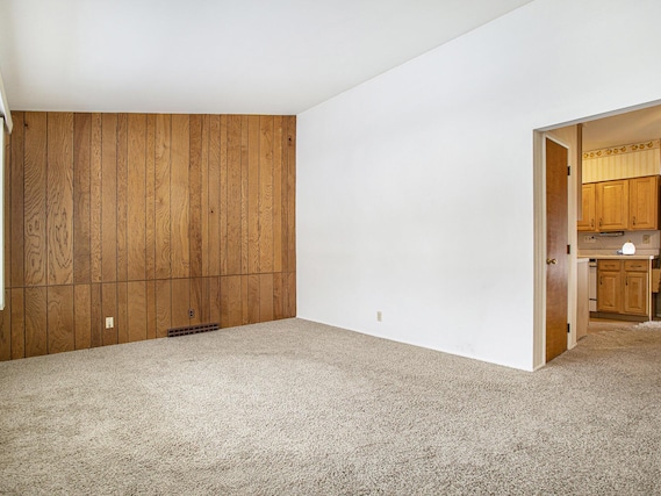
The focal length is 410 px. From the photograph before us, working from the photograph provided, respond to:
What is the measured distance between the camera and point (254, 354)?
392 cm

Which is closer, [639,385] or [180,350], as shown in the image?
[639,385]

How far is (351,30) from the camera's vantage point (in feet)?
11.1

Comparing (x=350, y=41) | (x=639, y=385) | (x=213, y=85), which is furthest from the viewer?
(x=213, y=85)

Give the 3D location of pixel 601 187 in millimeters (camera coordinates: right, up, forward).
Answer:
(4324, 964, 6383)

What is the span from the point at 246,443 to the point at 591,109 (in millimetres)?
3105

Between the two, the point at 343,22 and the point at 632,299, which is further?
the point at 632,299

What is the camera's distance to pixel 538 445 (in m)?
2.04

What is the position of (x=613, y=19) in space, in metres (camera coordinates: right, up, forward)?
(1.93, 1.56, 2.72)

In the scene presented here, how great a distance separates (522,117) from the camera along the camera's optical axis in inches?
128

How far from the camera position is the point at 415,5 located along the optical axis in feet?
10.0

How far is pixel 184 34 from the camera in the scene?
3187mm

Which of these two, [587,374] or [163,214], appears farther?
[163,214]

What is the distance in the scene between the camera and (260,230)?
5509 millimetres

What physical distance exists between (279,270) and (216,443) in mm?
3553

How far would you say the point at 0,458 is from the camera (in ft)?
6.79

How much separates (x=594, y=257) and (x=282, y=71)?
5184 millimetres

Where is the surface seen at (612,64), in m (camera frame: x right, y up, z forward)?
(1.93, 1.25, 2.73)

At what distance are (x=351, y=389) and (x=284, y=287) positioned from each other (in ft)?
9.57

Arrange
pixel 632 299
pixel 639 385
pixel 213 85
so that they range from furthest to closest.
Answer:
pixel 632 299
pixel 213 85
pixel 639 385

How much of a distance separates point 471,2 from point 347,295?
10.6ft

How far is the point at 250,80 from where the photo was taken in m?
4.24

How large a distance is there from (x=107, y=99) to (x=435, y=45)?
3285 mm
